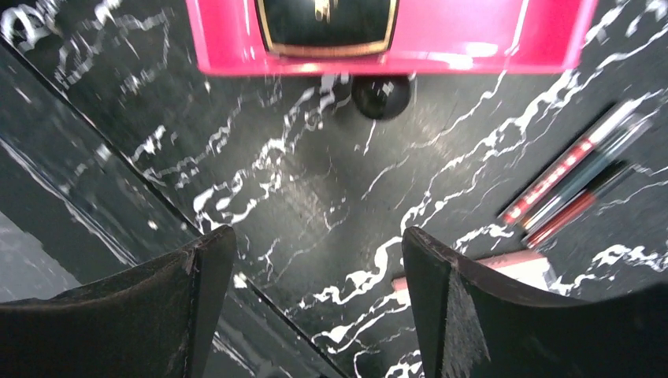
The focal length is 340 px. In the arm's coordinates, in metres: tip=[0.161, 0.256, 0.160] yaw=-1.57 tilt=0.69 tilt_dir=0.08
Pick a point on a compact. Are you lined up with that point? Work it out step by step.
Compact: at (327, 24)
Spot straight below the gripper: (333, 180)
Error right in the image ~ 0.003 m
Error up in the image ~ 0.093 m
Image right, in the arm's axes = (cos(yaw), sin(yaw)) = (cos(-1.57), sin(-1.57)) = (0.001, -1.000)
Image up, in the arm's axes = (-sin(yaw), cos(yaw)) = (1.000, 0.001)
Move = error right * image right + error up * image up = 0.003 * (0.001, -1.000) + 0.093 * (1.000, 0.001) = (0.093, -0.003) m
Target = tip + move = (0.161, 0.256) + (0.093, -0.003) = (0.254, 0.253) m
Distance to move = sqrt(0.093**2 + (-0.003)**2) = 0.093 m
Lined up (within 0.02 m)? 0.093 >= 0.02, so no
